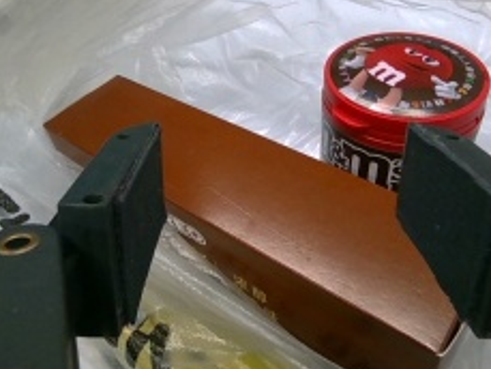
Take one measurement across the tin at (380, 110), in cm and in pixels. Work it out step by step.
Physical size ≈ 6.0 cm
Edge pixels: (322, 110), (483, 110)
Size in the image = 483 − 322 = 161 px
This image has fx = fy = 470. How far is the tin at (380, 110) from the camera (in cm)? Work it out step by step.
Depth = focal length × physical size ÷ size in the image = 470 × 6.0 ÷ 161 = 17.5 cm
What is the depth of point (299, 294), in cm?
15.1
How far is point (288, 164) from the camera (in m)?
0.182
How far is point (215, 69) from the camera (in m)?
0.324
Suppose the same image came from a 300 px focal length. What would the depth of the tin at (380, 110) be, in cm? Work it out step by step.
Depth = focal length × physical size ÷ size in the image = 300 × 6.0 ÷ 161 = 11.2 cm
